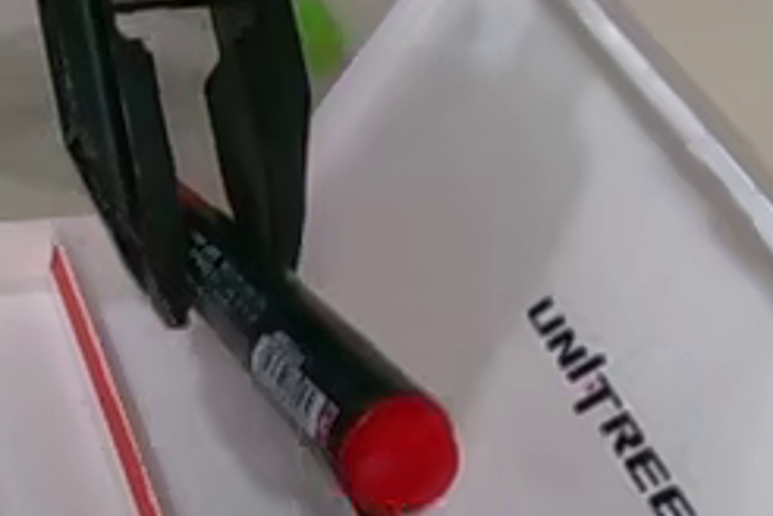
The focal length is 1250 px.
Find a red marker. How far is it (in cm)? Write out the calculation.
Location: (340, 394)
Opposite edges: (266, 392), (339, 318)
Apparent size = √((339 - 266)² + (392 - 318)²) = 104 px
True size ≈ 1.9 cm
Depth = focal length × true size / apparent size = 1250 × 1.9 / 104 = 22.8 cm
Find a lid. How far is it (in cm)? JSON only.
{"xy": [535, 224], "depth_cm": 25.4}
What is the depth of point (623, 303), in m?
0.241
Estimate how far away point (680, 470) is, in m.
0.232
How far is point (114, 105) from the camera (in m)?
0.235
